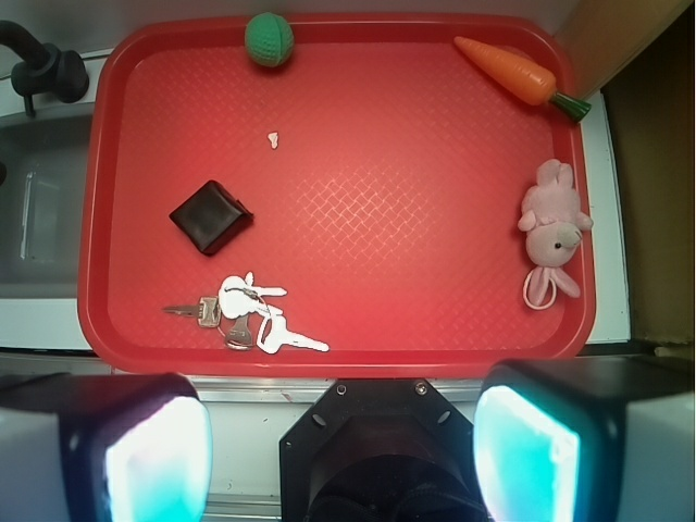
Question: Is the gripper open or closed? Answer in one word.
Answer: Open

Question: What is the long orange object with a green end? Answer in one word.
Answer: Carrot

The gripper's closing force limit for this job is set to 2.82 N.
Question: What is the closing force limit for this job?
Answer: The closing force limit is 2.82 N.

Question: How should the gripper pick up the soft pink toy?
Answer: Grip it gently around the middle of its body so it is held securely without being squashed too hard.

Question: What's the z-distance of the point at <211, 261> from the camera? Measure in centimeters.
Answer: 32 centimetres

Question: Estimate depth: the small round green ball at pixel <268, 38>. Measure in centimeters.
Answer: 31 centimetres

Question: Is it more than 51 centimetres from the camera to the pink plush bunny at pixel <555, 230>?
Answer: no

